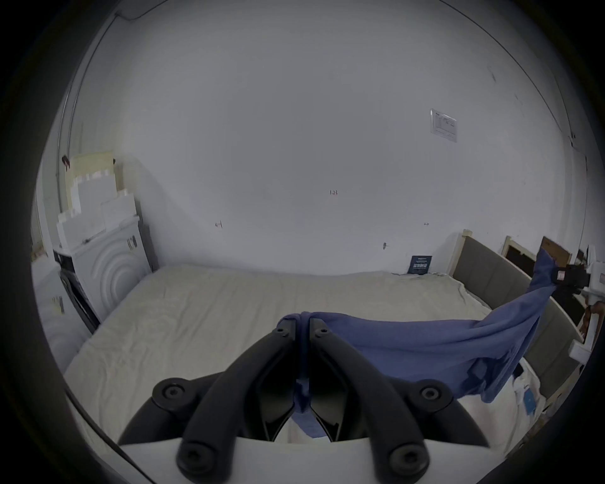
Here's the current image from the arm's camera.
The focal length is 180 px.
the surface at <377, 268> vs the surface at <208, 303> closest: surface at <208, 303>
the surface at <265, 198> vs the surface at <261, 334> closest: surface at <261, 334>
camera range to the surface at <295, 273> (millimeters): 1063
